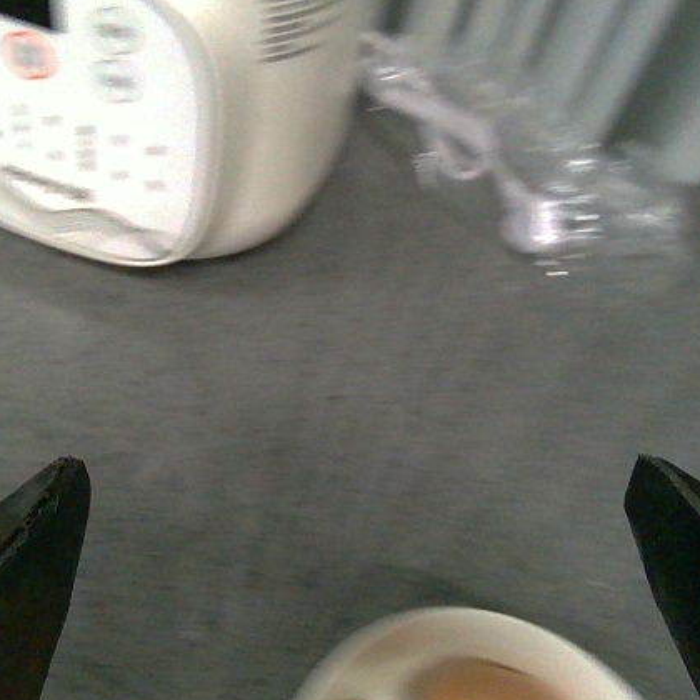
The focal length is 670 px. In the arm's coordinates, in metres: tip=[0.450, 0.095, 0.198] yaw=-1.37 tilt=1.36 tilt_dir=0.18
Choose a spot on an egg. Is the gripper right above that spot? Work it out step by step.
Egg: at (465, 687)
Going straight down, the gripper lands: below the image
Gap right in the image: about 0.057 m
Gap up in the image: about 0.012 m
Image right, in the arm's axes = (cos(yaw), sin(yaw)) = (cos(-1.37), sin(-1.37)) = (0.199, -0.980)
Image up, in the arm's axes = (-sin(yaw), cos(yaw)) = (0.980, 0.199)
Move = gap right * image right + gap up * image up = 0.057 * (0.199, -0.980) + 0.012 * (0.980, 0.199) = (0.023, -0.053) m
Target = tip + move = (0.450, 0.095) + (0.023, -0.053) = (0.473, 0.042) m
Distance to move = sqrt(0.023^2 + (-0.053)^2) = 0.058 m
Lined up (within 0.02 m)? 0.058 >= 0.02, so no
